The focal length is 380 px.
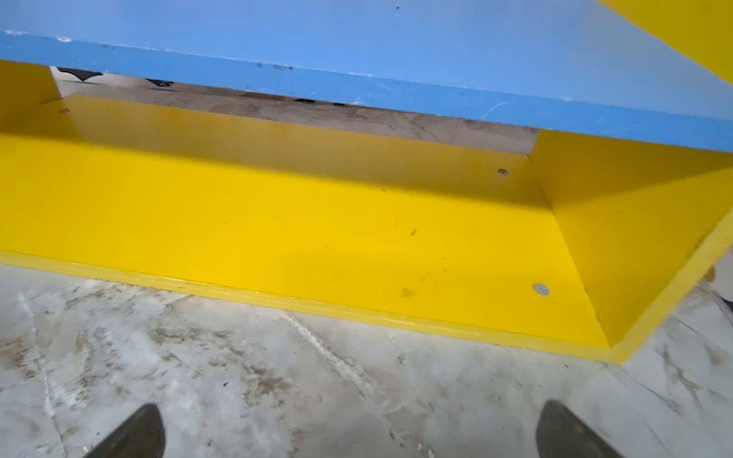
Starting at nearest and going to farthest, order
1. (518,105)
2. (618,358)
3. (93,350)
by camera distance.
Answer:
(518,105)
(93,350)
(618,358)

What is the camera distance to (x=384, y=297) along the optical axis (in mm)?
236

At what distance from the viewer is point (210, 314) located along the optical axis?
0.745 ft

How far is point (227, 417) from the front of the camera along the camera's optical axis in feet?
0.618

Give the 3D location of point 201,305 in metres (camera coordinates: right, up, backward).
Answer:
(-0.101, -0.043, -0.230)

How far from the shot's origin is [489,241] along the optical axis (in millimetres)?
280

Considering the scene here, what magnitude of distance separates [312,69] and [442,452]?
0.566 ft

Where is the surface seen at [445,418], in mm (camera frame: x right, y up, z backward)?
(39, -89, -200)

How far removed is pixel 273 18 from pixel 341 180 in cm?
14.9

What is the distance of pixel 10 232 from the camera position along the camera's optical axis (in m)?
0.240

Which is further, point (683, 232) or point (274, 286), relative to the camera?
point (274, 286)

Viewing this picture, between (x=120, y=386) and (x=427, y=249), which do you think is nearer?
(x=120, y=386)

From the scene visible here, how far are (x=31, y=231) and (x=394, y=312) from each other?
243 millimetres

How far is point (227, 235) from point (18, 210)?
14.8 cm

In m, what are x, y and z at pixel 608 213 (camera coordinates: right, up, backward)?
(0.148, 0.010, -0.240)

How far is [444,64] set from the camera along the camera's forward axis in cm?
15.4

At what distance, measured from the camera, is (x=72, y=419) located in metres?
0.180

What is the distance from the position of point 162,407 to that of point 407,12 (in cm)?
23.3

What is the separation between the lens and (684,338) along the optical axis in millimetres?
251

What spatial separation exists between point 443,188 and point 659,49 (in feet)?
0.523

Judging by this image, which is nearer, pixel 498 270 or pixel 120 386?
pixel 120 386

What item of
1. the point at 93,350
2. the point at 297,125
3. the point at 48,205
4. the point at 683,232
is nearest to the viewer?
the point at 683,232

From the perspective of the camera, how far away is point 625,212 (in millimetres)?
226
